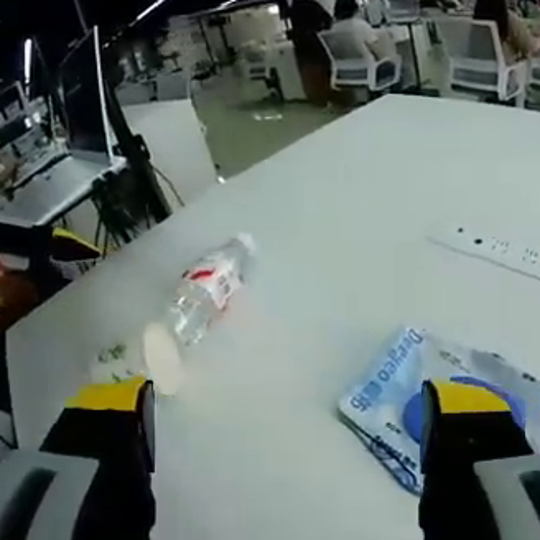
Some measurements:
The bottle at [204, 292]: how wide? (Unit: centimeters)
I'd put it at 5.7 centimeters.

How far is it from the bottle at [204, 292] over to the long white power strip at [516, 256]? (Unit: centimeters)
36.7 centimeters

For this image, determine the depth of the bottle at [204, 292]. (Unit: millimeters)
The camera is 372 millimeters from the bottle at [204, 292].

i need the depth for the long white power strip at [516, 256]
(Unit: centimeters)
Close to 34.5 centimeters.

